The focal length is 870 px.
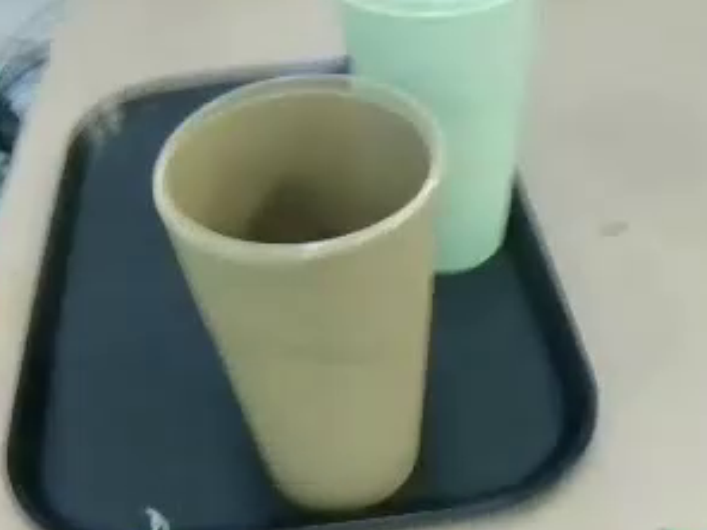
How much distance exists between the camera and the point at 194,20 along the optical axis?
0.662 m

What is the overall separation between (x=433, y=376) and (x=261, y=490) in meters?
0.094

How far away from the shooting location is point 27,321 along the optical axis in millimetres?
415

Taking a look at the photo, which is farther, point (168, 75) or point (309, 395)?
point (168, 75)

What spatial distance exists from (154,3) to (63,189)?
0.263 m

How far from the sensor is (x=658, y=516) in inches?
13.12

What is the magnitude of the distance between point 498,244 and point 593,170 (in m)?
0.097

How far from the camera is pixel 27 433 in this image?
0.372m

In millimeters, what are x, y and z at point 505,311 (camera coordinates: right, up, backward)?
(73, -22, -416)

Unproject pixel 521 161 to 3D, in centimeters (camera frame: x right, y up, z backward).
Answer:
(9.9, 6.2, -50.5)

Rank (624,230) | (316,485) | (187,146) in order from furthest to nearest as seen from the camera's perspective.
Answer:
(624,230)
(316,485)
(187,146)

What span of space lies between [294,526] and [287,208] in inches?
5.00

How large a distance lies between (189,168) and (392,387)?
100mm

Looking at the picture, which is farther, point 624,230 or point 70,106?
point 70,106

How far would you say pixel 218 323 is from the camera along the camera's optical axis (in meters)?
0.268

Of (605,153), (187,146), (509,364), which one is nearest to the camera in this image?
(187,146)

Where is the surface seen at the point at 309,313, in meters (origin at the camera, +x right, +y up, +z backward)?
(-0.013, -0.014, -0.246)

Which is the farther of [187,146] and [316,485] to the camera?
[316,485]

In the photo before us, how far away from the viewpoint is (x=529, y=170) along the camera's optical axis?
0.499 metres

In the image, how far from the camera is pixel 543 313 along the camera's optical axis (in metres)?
0.408

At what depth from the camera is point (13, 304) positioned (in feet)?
1.453

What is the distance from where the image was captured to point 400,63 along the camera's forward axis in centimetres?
34.7

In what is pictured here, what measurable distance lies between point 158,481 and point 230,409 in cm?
4.8
